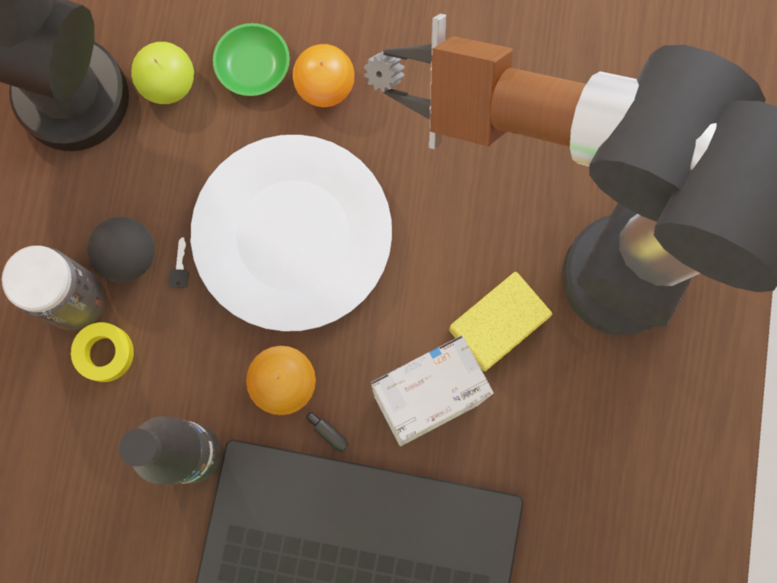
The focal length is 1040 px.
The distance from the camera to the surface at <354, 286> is 107.3 cm.
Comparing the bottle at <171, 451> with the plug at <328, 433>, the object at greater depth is the plug.
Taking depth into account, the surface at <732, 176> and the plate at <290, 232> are 51.6 cm apart.
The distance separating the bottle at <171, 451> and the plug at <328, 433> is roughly 20.4 cm.
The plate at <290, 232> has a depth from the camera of 109.4 cm.
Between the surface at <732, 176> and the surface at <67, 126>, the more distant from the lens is the surface at <67, 126>.
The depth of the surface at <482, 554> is 102.9 cm.
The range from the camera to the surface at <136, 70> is 107.6 cm.
